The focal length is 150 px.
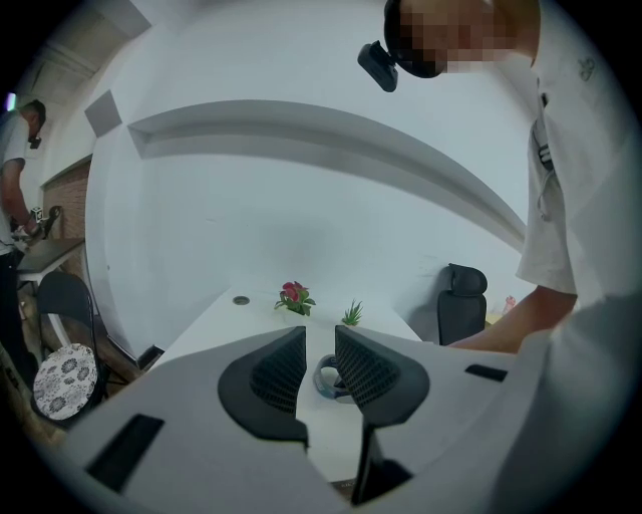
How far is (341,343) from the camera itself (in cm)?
9.8

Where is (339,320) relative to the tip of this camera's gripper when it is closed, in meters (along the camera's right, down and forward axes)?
(0.064, 0.201, 0.452)

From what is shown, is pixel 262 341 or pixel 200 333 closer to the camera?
pixel 262 341

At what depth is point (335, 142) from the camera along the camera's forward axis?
49.8 centimetres

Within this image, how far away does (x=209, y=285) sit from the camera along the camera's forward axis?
61.5 centimetres

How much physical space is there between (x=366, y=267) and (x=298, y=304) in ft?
1.140

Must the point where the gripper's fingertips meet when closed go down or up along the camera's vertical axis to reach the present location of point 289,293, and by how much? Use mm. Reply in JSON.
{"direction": "down", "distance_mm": 63}

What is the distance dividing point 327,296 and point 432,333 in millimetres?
805

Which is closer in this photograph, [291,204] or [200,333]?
[200,333]

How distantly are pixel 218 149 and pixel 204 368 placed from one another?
2.415 ft

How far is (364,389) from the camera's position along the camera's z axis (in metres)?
0.068

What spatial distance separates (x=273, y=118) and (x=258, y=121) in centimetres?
7.4

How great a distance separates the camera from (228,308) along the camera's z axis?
0.475 metres

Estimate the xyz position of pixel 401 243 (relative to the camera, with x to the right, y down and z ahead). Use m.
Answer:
(0.358, -0.054, 0.627)

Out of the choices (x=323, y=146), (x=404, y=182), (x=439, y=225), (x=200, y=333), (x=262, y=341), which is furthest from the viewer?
(x=439, y=225)

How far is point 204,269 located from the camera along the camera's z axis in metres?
0.594

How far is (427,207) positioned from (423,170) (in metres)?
0.168

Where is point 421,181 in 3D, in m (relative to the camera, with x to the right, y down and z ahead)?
(0.442, -0.328, 0.556)

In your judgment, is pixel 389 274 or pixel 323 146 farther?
pixel 389 274

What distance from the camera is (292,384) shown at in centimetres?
8.5

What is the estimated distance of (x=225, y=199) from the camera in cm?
52.8

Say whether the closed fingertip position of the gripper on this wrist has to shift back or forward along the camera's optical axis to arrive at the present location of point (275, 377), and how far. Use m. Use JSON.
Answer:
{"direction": "back", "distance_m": 0.040}

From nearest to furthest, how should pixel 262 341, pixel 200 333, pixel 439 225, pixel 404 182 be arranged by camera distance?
1. pixel 262 341
2. pixel 200 333
3. pixel 404 182
4. pixel 439 225

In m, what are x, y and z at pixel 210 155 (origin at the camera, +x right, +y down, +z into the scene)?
(-0.455, -0.413, 0.471)

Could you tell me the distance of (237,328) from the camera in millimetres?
401

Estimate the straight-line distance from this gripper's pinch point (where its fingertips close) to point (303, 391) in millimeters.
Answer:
295

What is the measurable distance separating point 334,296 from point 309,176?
51.6 centimetres
